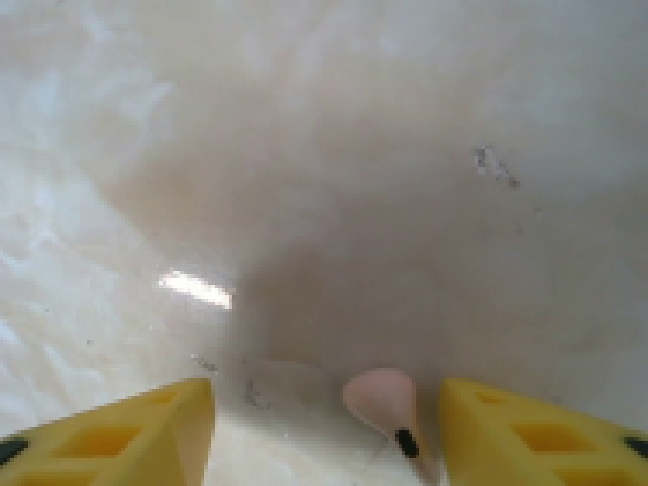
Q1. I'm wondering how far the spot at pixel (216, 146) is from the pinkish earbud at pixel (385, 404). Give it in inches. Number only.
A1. 2.9

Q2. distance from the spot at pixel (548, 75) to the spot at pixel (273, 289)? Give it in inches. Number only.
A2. 2.9

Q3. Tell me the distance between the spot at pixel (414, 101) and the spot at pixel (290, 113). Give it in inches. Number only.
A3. 1.1

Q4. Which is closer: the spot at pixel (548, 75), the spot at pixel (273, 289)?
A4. spot at pixel (548, 75)

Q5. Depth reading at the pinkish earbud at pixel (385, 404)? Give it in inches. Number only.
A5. 3.7

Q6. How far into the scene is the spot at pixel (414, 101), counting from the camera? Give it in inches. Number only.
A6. 3.3

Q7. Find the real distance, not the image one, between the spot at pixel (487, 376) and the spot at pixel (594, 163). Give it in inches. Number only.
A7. 2.0

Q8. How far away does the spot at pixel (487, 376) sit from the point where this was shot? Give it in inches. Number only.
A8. 3.6

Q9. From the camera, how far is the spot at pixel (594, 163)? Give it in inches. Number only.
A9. 3.1

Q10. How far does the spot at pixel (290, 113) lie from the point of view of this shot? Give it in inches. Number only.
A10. 3.5

